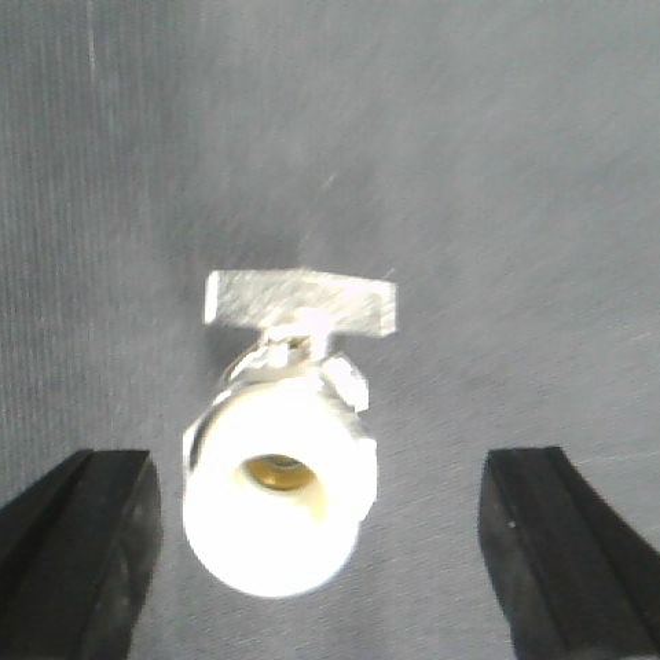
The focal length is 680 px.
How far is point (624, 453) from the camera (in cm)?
22.5
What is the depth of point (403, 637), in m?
0.235
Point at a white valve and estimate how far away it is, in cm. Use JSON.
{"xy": [281, 461], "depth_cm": 15.0}
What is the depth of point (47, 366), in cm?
22.7
